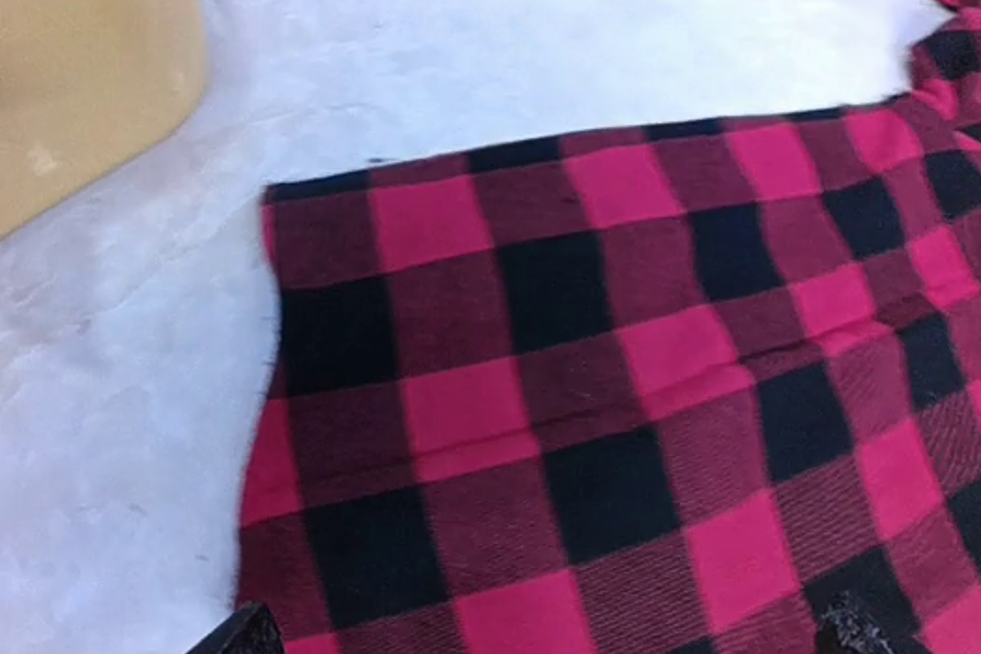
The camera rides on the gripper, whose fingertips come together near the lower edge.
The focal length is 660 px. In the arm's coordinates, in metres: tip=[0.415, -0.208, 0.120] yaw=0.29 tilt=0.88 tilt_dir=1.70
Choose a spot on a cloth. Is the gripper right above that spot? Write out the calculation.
Cloth: at (623, 395)
Where the gripper would land: (482, 612)
Error right in the picture ~ 0.048 m
Error up in the picture ~ 0.073 m
Picture right, in the arm's axes = (cos(yaw), sin(yaw)) = (cos(0.29), sin(0.29)) = (0.958, 0.286)
Picture up, in the arm's axes = (-sin(yaw), cos(yaw)) = (-0.286, 0.958)
Move = error right * picture right + error up * picture up = 0.048 * (0.958, 0.286) + 0.073 * (-0.286, 0.958) = (0.025, 0.084) m
New position = tip + move = (0.415, -0.208) + (0.025, 0.084) = (0.440, -0.124) m
Length of the move = sqrt(0.025**2 + 0.084**2) = 0.088 m
Lined up (within 0.02 m)? 0.088 >= 0.02, so no
